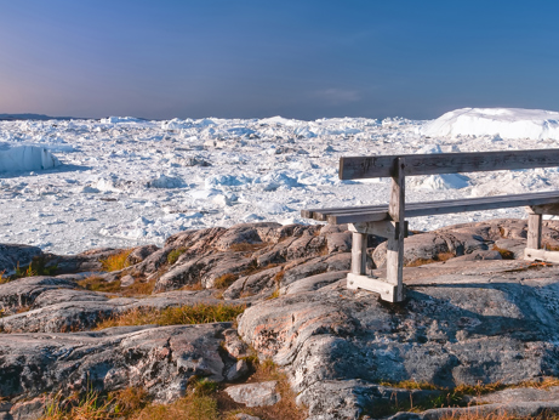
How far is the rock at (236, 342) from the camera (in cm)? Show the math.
Endpoints: (224, 330), (243, 357)
True size ≈ 30.4 cm
Size in pixels = √((243 − 224)² + (357 − 330)²) = 33 px
Focal length ≈ 510 px
Distance from the camera = focal length × true size / size in pixels = 510 × 30.4 / 33 = 469.8 cm
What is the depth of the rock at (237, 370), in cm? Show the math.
Endpoints: (225, 376), (248, 367)
True size ≈ 21.2 cm
Size in pixels = √((248 − 225)² + (376 − 367)²) = 25 px
Distance from the camera = focal length × true size / size in pixels = 510 × 21.2 / 25 = 432.5 cm
